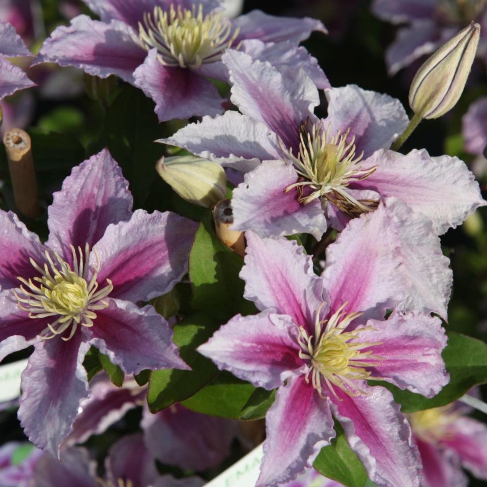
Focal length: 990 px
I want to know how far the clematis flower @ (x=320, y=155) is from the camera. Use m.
approximately 0.375 m
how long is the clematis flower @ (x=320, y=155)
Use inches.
approximately 4.6 in
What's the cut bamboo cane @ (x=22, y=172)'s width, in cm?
approximately 1.0 cm
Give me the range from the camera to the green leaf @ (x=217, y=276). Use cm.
approximately 35.6 cm
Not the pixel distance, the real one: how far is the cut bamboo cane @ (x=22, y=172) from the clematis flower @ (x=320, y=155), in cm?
approximately 12.3 cm
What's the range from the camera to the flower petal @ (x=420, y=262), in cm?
approximately 35.5 cm
